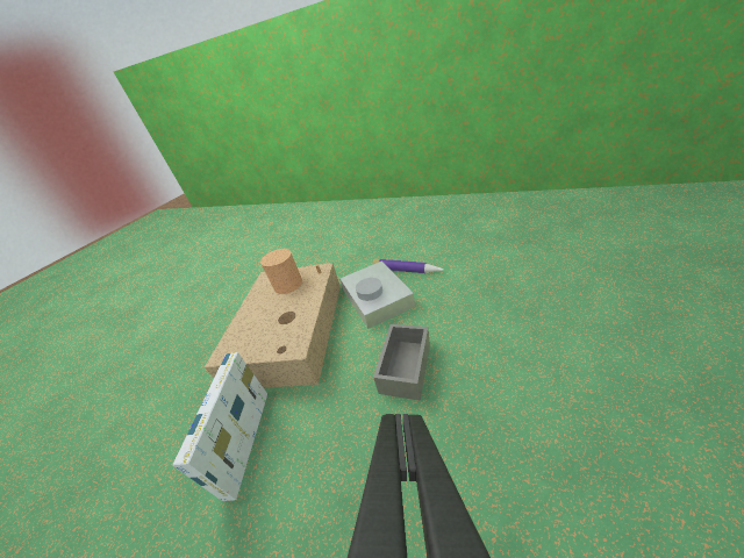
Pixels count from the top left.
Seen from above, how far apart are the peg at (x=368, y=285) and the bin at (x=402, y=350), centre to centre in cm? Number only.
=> 12.2
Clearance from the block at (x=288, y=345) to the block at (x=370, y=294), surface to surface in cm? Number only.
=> 0.8
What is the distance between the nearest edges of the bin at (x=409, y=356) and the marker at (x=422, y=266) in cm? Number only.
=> 13.6
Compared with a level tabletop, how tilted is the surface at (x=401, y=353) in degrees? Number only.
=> 0
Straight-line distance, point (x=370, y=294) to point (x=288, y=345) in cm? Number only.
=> 12.5
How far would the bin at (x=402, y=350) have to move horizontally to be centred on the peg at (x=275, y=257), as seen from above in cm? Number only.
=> 20.6
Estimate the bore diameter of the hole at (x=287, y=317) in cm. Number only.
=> 2.4
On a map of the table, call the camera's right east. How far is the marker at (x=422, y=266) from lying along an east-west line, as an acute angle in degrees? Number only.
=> 23
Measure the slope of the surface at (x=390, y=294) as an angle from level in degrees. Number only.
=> 0
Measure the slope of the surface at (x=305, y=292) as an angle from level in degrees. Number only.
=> 1
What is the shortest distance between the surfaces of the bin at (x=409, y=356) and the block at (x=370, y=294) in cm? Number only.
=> 3.8
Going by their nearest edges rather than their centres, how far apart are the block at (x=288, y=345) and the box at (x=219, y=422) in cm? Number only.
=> 0.9
